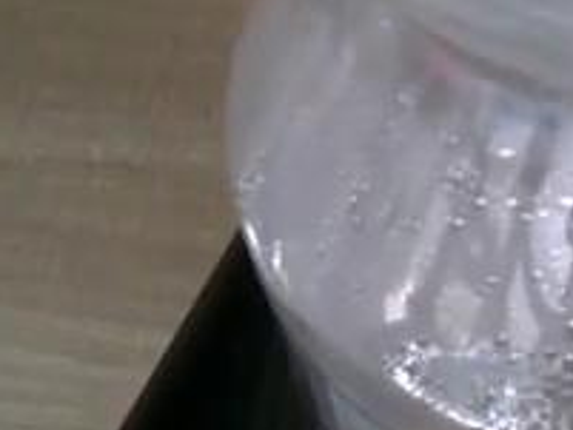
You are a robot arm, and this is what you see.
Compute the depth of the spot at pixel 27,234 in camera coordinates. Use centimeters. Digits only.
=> 25.7
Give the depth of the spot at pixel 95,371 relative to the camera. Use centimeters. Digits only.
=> 23.9
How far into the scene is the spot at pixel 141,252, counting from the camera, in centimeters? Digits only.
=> 25.3
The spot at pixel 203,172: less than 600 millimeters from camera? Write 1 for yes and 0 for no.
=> 1
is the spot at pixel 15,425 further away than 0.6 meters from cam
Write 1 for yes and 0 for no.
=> 0
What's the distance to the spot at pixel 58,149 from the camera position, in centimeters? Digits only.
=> 26.8
